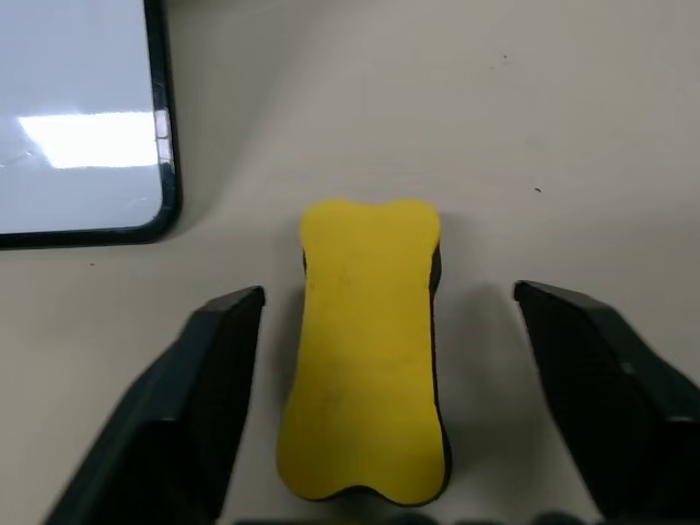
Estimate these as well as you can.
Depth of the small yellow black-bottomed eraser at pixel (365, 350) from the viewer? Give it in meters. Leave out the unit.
0.094
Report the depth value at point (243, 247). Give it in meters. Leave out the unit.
0.117
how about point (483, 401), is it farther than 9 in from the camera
no
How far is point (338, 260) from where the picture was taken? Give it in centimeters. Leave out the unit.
10.1
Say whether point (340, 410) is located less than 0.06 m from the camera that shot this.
no
